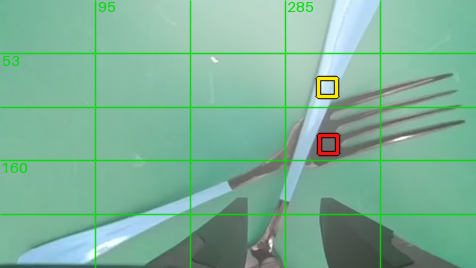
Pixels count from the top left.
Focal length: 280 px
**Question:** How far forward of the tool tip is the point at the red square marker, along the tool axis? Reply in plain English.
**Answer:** I'd say 26 mm.

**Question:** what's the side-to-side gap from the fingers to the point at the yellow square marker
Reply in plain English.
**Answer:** About 19 mm to the right.

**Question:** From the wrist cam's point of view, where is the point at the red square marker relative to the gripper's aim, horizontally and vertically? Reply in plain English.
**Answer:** You'd go 21 mm to the right and 16 mm up.

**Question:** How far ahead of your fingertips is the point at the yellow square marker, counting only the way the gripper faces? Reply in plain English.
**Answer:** Around 29 mm to go.

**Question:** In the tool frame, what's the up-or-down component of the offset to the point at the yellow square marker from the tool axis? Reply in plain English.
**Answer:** 41 mm up.

